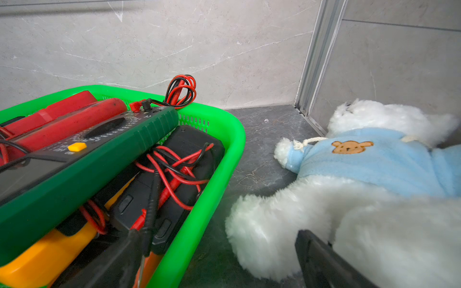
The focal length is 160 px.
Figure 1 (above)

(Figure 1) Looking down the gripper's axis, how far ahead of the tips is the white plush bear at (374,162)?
76 millimeters.

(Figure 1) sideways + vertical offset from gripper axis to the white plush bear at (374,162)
152 millimeters to the right / 0 millimeters up.

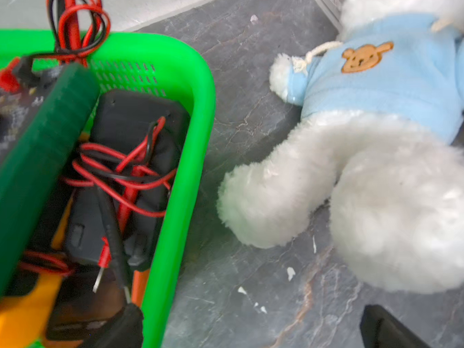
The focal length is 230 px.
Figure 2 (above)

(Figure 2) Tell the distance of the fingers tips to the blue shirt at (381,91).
165 millimeters.

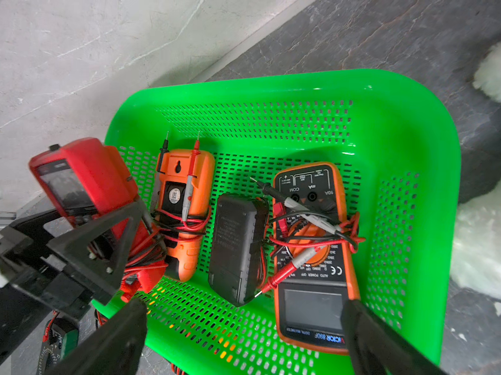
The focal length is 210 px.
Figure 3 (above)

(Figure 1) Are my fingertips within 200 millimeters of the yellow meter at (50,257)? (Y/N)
Y.

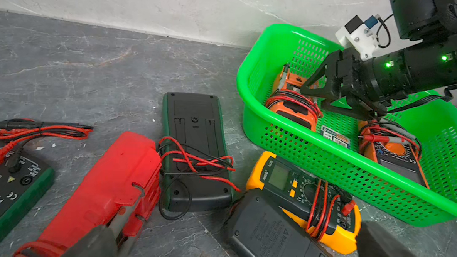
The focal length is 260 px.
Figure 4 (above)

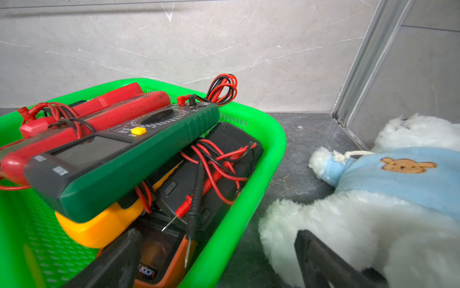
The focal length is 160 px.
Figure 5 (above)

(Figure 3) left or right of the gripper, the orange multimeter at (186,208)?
Left.

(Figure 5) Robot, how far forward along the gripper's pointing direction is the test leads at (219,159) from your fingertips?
76 millimeters.

